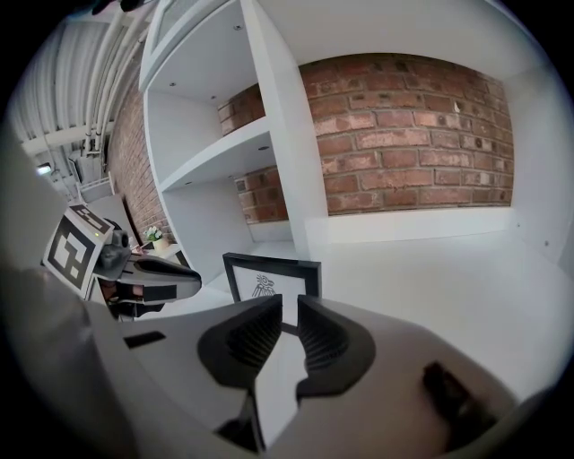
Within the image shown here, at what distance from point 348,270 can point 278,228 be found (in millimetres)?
239

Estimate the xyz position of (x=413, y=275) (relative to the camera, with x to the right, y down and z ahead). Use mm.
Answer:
(233, 89, 198)

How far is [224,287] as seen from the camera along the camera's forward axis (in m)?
0.270

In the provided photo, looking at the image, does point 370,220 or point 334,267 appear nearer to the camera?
point 334,267

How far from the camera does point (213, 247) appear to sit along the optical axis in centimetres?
32.0

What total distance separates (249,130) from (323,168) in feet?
1.054

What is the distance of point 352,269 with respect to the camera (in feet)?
0.869

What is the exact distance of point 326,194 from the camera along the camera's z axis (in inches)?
16.34

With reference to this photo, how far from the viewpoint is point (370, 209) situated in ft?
1.273

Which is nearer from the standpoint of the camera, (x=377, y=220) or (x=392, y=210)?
(x=377, y=220)

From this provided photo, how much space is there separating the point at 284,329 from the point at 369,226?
1.012 ft

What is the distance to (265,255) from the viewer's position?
1.204ft

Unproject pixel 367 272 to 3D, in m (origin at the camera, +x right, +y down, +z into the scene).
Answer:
(0.153, 0.087, 0.246)

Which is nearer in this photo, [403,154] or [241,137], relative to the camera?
[241,137]

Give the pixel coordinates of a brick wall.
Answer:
(403, 134)

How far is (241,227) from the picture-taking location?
42.6 centimetres

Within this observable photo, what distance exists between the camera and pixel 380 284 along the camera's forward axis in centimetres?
20.9

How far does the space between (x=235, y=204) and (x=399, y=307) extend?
46.4 cm
